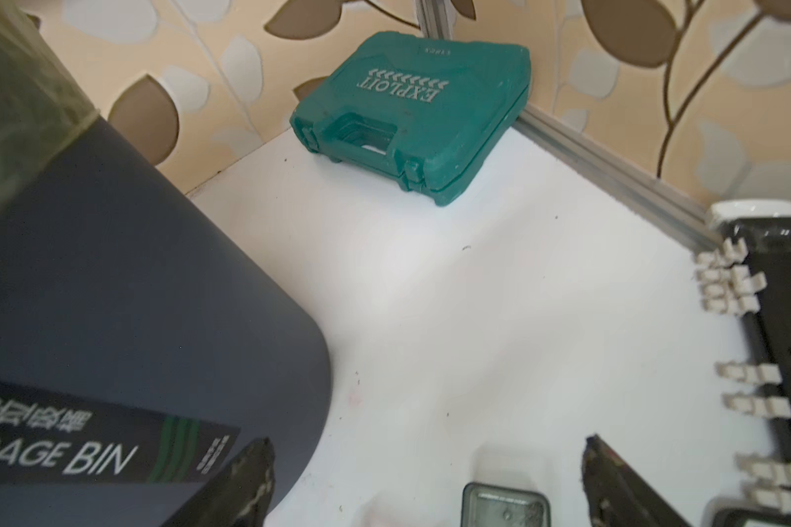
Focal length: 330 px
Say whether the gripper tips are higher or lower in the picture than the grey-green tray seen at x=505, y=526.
higher
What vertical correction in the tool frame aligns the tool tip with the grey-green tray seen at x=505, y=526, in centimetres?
down 13.1 cm
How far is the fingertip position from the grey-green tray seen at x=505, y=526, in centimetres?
roughly 14.9 cm
